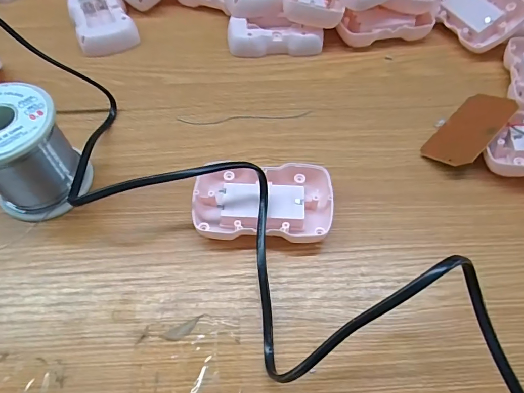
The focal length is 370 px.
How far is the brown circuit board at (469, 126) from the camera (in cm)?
27.4
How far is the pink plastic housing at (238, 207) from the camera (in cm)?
24.5
